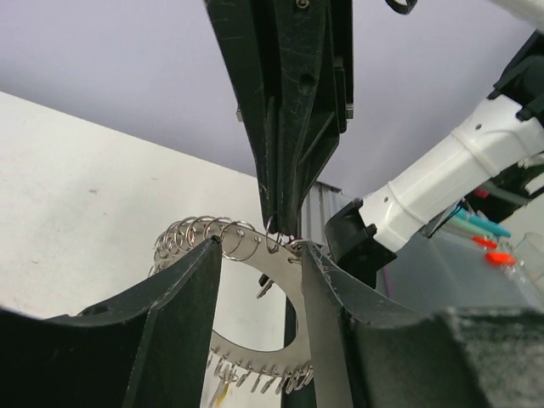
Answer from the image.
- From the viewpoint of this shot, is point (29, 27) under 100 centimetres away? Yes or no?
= yes
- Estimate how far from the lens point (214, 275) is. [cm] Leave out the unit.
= 13.5
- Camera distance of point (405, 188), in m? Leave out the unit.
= 0.377
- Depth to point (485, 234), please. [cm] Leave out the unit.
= 84.8
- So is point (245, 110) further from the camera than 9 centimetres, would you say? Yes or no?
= yes
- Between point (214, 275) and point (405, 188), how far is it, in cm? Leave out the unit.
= 30.3
